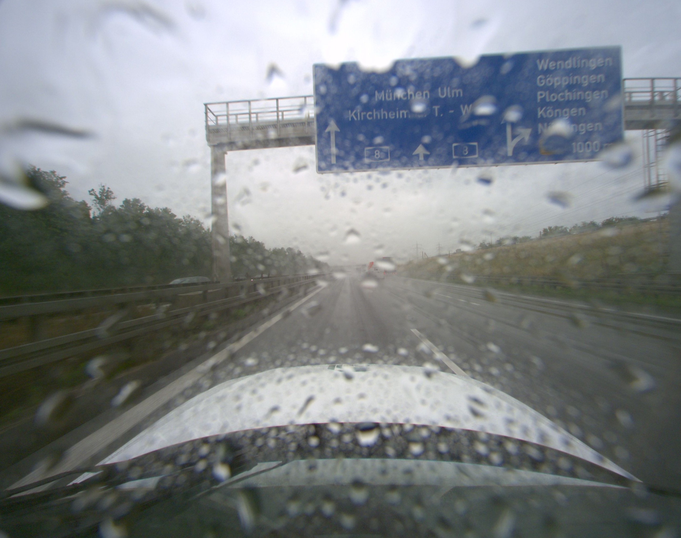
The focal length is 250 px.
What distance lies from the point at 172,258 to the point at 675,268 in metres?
54.8

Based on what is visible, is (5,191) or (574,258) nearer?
(574,258)

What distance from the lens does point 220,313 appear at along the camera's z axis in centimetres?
919

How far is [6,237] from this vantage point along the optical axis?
74.5 feet

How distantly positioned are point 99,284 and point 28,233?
7736mm

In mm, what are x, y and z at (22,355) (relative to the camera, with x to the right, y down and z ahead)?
(-3854, 1038, 3044)

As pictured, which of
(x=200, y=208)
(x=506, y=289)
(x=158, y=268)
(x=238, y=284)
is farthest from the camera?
(x=158, y=268)

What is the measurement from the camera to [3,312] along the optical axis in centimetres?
306

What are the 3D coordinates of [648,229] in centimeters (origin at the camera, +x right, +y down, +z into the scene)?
(2109, -260, 1775)

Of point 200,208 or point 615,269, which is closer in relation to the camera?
point 200,208

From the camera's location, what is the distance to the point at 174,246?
143ft

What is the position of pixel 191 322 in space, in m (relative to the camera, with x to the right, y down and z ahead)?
(-4.48, 1.58, 7.40)

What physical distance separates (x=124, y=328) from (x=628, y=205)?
17.1 metres

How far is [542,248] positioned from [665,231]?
15715mm

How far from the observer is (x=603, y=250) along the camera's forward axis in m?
18.5

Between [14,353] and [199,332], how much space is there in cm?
344

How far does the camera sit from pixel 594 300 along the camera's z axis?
41.5 ft

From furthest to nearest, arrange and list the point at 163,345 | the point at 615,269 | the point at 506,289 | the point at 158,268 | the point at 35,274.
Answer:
the point at 158,268 > the point at 35,274 > the point at 506,289 > the point at 615,269 > the point at 163,345

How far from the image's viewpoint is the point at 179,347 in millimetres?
5184

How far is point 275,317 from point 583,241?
2727 centimetres

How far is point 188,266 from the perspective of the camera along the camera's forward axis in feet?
149

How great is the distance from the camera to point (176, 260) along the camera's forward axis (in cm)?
4431

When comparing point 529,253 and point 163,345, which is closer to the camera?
point 163,345
